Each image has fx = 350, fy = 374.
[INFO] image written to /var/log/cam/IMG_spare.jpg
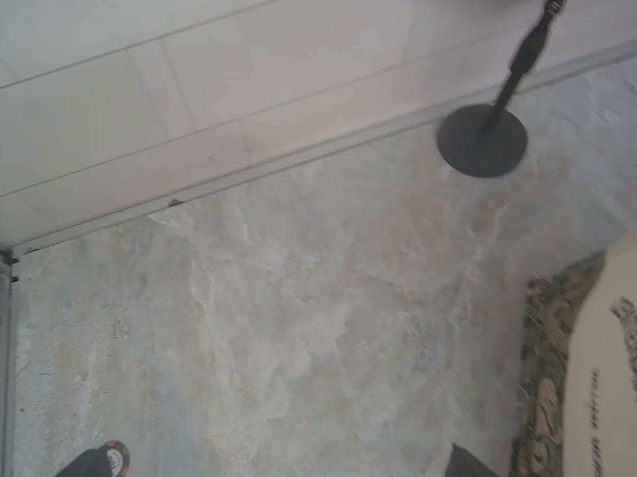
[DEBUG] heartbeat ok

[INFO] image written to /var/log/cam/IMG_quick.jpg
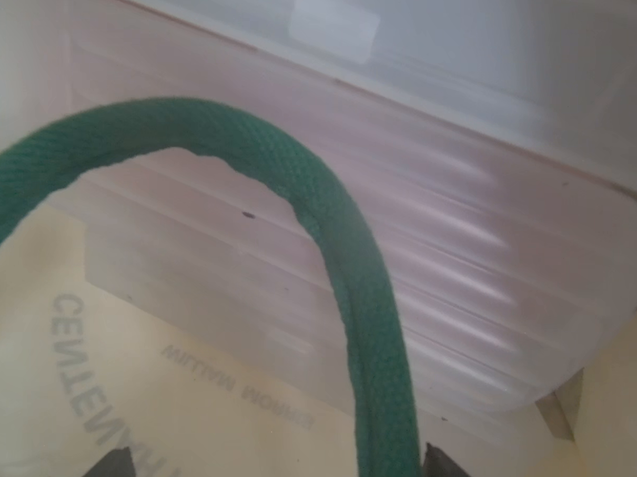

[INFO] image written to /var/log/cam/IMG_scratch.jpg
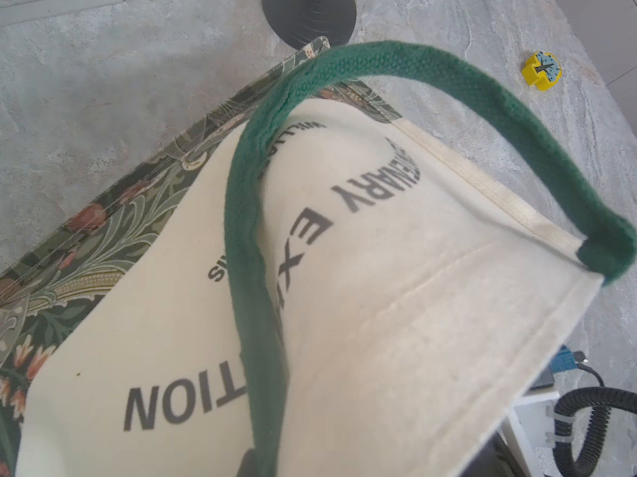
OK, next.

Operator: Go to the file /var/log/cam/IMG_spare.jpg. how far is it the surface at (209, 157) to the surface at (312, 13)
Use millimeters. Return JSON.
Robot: {"value_mm": 213}
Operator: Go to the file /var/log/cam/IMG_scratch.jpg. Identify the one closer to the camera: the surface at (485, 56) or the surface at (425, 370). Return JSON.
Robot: {"value": "surface at (425, 370)"}
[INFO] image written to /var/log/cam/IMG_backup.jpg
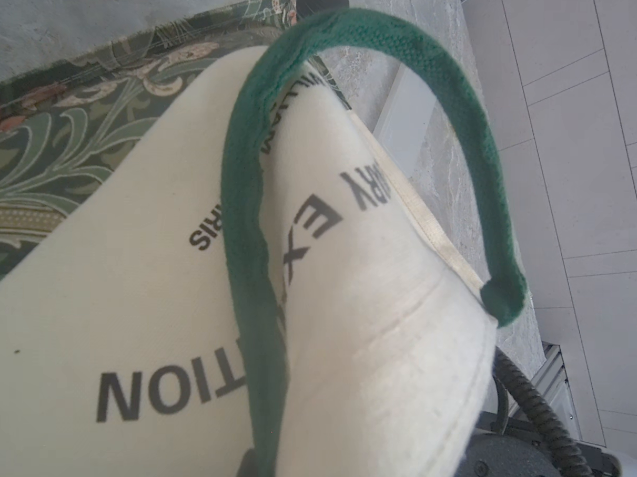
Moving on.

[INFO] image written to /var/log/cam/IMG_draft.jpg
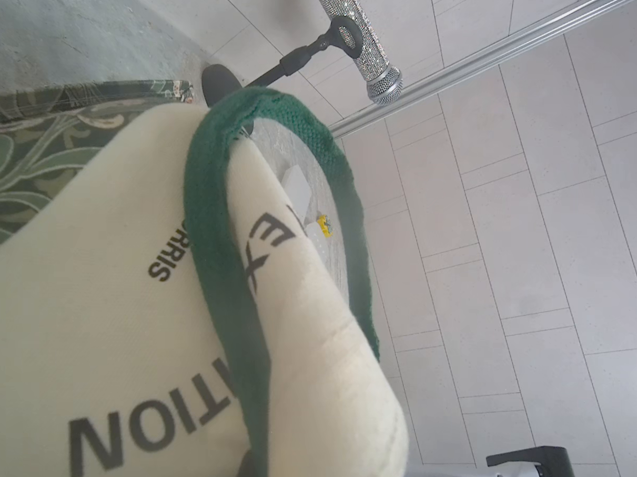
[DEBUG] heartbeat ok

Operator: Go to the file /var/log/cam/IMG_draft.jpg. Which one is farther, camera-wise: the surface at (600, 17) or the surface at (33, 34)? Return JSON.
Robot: {"value": "surface at (600, 17)"}
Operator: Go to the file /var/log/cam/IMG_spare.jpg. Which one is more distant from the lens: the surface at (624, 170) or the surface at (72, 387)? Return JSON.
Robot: {"value": "surface at (624, 170)"}
